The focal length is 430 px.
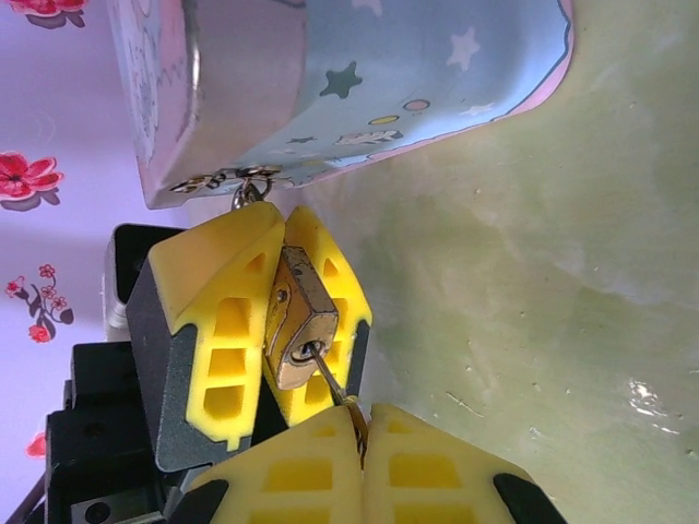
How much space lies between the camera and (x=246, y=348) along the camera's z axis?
11.2 centimetres

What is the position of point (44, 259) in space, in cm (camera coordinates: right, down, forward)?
(-46.3, -0.5, 63.2)

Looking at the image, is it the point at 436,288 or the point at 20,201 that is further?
the point at 20,201

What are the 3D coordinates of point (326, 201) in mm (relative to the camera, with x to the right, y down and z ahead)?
(-12, -29, 201)

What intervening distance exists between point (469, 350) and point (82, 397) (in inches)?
4.81

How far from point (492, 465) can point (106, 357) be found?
0.134 m

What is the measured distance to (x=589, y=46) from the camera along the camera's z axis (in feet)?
0.269

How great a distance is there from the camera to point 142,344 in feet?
0.399

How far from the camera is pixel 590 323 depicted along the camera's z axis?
0.092 metres

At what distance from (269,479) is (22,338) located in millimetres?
732

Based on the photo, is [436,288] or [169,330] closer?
[169,330]

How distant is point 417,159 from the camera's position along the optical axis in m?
0.135

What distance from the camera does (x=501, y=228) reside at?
11.0cm

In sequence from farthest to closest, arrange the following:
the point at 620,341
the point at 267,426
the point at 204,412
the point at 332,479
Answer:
the point at 267,426 > the point at 204,412 > the point at 620,341 > the point at 332,479

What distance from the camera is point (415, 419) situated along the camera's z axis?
0.083m

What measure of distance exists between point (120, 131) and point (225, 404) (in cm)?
70.0

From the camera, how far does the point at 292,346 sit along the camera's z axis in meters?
0.104
